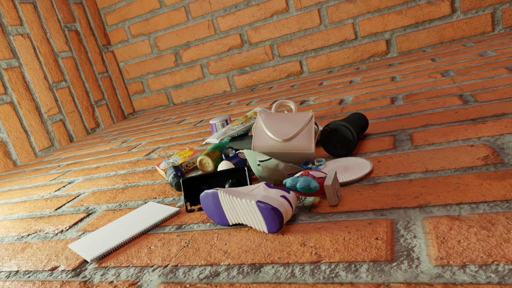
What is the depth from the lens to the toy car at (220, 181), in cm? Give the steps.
Opposite edges: (182, 195), (251, 181)
Physical size parallel to the image plane: about 18.2 cm
Apparent size = sqrt((251 - 182)^2 + (195 - 181)^2) = 70 px
Focal length: about 370 px
Distance = focal length * physical size / apparent size = 370 * 18.2 / 70 = 96.2 cm
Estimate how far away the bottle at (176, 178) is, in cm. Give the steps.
Opposite edges: (169, 167), (181, 191)
Physical size parallel to the image plane: about 8.5 cm
Apparent size = sqrt((181 - 169)^2 + (191 - 167)^2) = 27 px
Distance = focal length * physical size / apparent size = 370 * 8.5 / 27 = 116.5 cm
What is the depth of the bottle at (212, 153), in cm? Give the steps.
Opposite edges: (198, 168), (230, 137)
Physical size parallel to the image plane: about 15.7 cm
Apparent size = sqrt((230 - 198)^2 + (168 - 137)^2) = 45 px
Distance = focal length * physical size / apparent size = 370 * 15.7 / 45 = 129.1 cm
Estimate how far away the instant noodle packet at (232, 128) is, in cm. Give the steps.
Opposite edges: (203, 144), (265, 108)
Physical size parallel to the image plane: about 24.0 cm
Apparent size = sqrt((265 - 203)^2 + (144 - 108)^2) = 72 px
Distance = focal length * physical size / apparent size = 370 * 24.0 / 72 = 123.3 cm
